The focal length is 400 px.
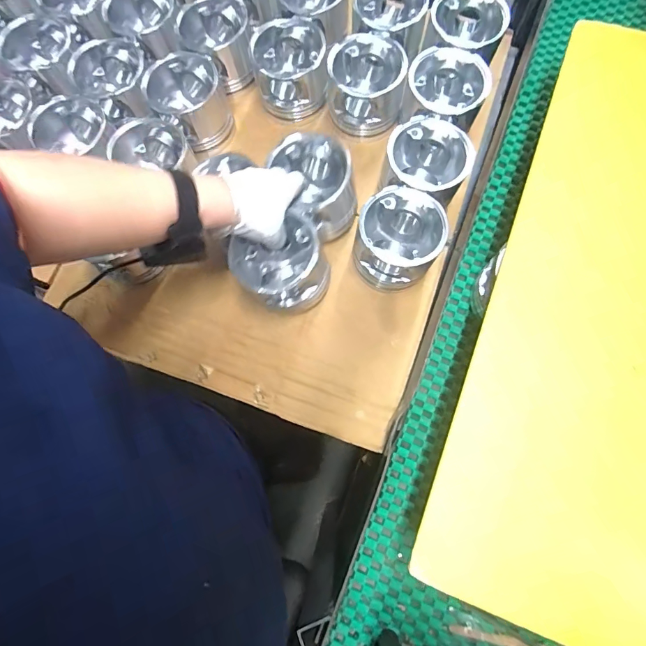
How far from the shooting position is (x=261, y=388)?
552mm

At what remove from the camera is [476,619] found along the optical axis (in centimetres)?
43.4

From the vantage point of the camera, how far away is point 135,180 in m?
0.35

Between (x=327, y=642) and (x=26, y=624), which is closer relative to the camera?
(x=26, y=624)

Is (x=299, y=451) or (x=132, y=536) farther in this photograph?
(x=299, y=451)

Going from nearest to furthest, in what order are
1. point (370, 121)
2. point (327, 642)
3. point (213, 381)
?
1. point (327, 642)
2. point (213, 381)
3. point (370, 121)

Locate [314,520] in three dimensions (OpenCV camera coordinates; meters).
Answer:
(-0.023, 0.571, 1.155)

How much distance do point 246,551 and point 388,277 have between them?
36.4cm

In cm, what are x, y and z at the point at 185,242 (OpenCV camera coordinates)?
(-14.2, -8.3, 41.1)

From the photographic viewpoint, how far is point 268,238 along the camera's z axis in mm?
459

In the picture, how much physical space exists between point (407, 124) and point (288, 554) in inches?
43.19

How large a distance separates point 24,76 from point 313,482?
113.1cm

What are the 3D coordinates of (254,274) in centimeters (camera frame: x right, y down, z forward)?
(-9.4, -6.6, 54.5)

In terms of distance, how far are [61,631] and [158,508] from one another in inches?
4.52

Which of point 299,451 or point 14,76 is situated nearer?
point 14,76

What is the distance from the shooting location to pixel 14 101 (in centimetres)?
61.0

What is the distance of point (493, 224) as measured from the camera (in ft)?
1.79

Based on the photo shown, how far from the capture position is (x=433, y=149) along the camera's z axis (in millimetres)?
588

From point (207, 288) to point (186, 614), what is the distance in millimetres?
395

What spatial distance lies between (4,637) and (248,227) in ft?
1.39

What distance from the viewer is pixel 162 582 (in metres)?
0.38

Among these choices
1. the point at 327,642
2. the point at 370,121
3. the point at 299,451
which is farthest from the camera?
the point at 299,451

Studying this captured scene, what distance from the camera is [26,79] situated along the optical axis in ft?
2.00
